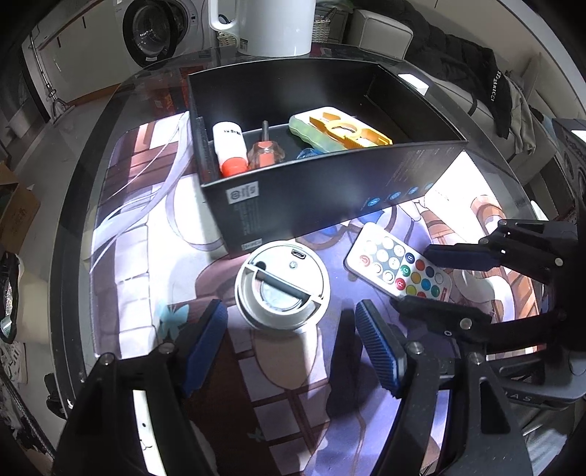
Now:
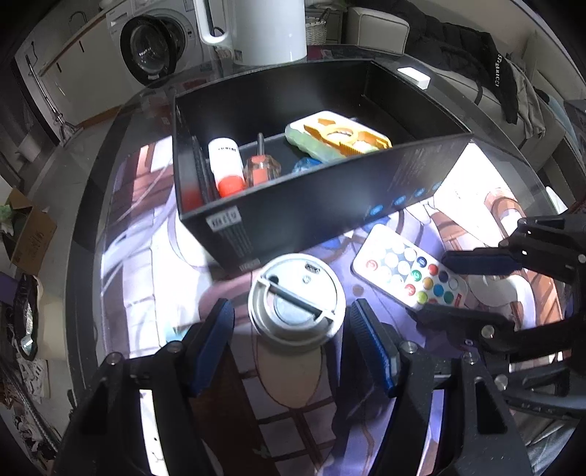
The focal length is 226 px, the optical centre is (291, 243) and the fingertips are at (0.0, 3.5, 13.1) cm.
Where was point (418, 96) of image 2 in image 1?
[419, 101]
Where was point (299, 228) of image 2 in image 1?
[304, 211]
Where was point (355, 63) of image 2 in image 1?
[363, 64]
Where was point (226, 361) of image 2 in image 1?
[223, 345]
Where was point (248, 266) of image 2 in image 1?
[250, 246]
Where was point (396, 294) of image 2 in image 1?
[386, 287]
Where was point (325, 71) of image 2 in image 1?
[332, 69]
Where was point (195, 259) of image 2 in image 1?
[194, 237]
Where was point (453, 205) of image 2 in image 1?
[442, 206]
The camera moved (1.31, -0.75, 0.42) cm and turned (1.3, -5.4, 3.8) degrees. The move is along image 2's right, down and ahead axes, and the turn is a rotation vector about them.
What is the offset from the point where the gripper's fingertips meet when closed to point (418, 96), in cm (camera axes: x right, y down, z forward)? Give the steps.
Match in image 1: (419, 101)
Lens distortion: noticeable, but triangulation still works here
With the camera's turn undone = (419, 101) rotated by (-1.3, 5.4, -3.8) degrees = (436, 91)
Disparity in x = 436 - 418 = 18 px
Pixels from centre = 436 - 291 = 145 px
Depth = (focal length * move right - pixels from centre * move ahead) / disparity = (226 * 1.31 - 145 * 0.42) / 18 = (296.06 - 60.9) / 18 = 235.16 / 18 = 13.1 cm
Right of the camera: about 10.2 cm
Down from the camera: about -11.9 cm
Offset = (right, down, depth) - fingertips = (10.2, -11.9, 13.1) - (0.0, 3.5, 13.1) = (10.2, -15.4, 0.0) cm
Would the fingertips close on that exact spot? no
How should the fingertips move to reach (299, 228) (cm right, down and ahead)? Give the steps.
Match in image 1: (304, 211)
Lens distortion: small
With the camera's turn undone = (304, 211) rotated by (-1.3, 5.4, -3.8) degrees = (323, 214)
Disparity in x = 323 - 299 = 24 px
Pixels from centre = 323 - 291 = 32 px
Depth = (focal length * move right - pixels from centre * move ahead) / disparity = (226 * 1.31 - 32 * 0.42) / 24 = (296.06 - 13.44) / 24 = 282.62 / 24 = 11.8 cm
Right of the camera = (x - centre x) * depth / focal length = (299 - 291) * 11.8 / 226 = 0.4 cm
Down from the camera = (y - centre y) * depth / focal length = (228 - 243) * 11.8 / 226 = -0.8 cm
Offset = (right, down, depth) - fingertips = (0.4, -0.8, 11.8) - (0.0, 3.5, 13.1) = (0.4, -4.3, -1.3) cm
Would the fingertips close on that exact spot? no
